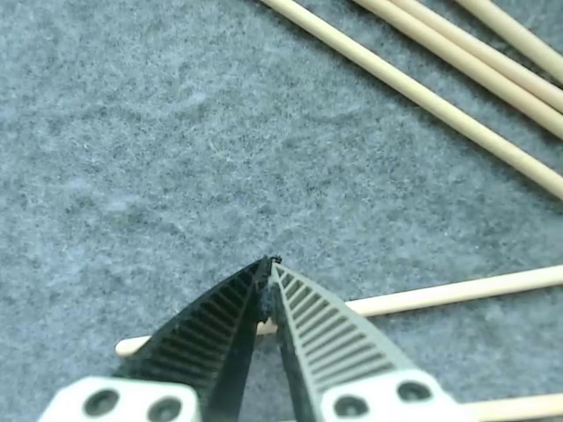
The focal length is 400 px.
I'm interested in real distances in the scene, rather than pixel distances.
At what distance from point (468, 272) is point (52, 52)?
167 mm

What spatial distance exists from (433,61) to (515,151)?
0.040 m

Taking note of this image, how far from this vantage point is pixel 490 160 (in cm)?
12.9

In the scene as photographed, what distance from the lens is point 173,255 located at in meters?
0.137

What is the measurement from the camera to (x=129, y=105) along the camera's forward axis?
0.471ft

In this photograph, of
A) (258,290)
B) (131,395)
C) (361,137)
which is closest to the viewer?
(131,395)

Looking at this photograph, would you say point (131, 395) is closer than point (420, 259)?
Yes

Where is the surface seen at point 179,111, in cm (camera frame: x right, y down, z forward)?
(-3.6, -3.5, 14.2)

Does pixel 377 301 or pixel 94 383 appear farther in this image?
pixel 377 301

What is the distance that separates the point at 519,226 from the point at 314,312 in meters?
0.076

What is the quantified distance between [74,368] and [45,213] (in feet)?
0.182

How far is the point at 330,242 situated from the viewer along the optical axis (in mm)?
132

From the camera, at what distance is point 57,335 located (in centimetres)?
13.8

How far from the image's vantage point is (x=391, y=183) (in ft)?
0.432

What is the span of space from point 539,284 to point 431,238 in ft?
0.110

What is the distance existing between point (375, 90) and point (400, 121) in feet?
0.045

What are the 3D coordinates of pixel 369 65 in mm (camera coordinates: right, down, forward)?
(29, -48, 133)

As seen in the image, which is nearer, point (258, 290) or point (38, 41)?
point (258, 290)

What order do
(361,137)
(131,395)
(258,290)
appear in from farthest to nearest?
(361,137) > (258,290) > (131,395)

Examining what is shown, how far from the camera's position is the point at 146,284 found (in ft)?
0.449

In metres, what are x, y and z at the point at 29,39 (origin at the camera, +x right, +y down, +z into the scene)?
(-0.096, -0.065, 0.150)

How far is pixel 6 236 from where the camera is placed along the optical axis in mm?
144

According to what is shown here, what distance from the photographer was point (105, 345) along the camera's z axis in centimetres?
13.6
